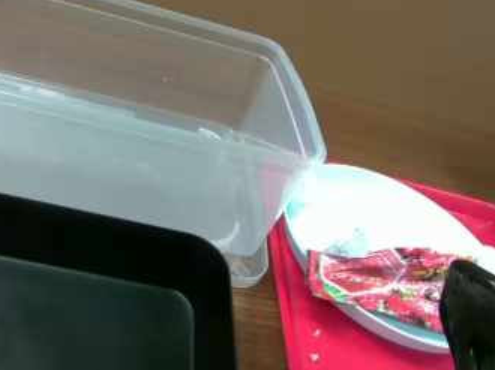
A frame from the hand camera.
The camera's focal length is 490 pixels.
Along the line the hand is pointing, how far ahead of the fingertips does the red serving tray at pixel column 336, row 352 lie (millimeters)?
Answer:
Approx. 133 mm.
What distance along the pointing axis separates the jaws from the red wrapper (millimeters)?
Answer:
Approx. 169 mm.
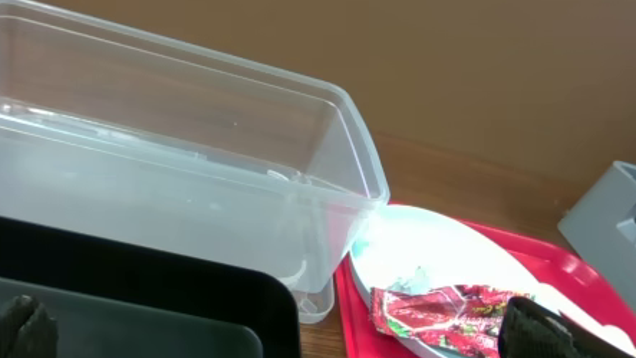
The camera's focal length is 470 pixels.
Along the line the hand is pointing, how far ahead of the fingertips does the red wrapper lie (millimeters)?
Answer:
Approx. 167 mm.
